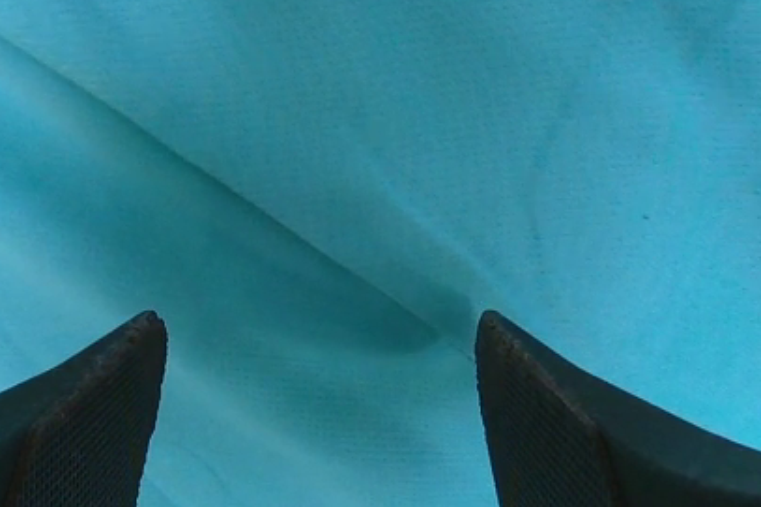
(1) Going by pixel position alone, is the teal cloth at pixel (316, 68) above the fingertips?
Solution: yes
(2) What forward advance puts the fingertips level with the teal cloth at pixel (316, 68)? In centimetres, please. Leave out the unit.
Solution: 3.9
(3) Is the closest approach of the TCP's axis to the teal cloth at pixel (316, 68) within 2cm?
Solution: no
